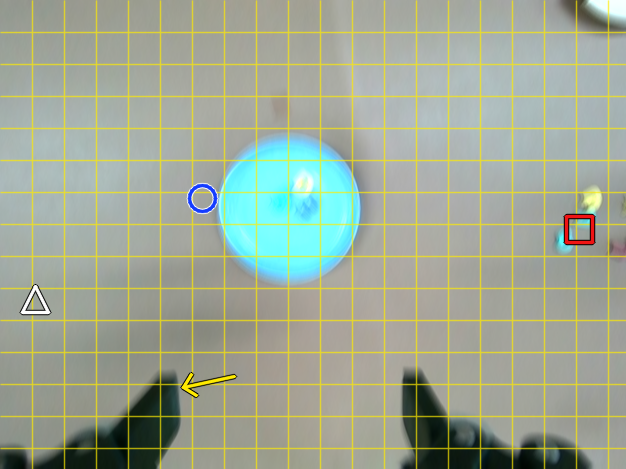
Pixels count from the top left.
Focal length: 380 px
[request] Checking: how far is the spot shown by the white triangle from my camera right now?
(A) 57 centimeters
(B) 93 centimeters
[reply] A
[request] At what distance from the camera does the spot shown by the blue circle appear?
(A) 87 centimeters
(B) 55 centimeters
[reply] B
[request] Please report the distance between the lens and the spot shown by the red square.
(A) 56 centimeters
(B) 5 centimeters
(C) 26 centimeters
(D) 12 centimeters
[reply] A
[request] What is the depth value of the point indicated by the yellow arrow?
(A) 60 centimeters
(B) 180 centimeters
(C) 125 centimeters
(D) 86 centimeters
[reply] A
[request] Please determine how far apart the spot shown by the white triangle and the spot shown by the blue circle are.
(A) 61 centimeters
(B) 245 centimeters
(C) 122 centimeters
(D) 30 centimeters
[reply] D
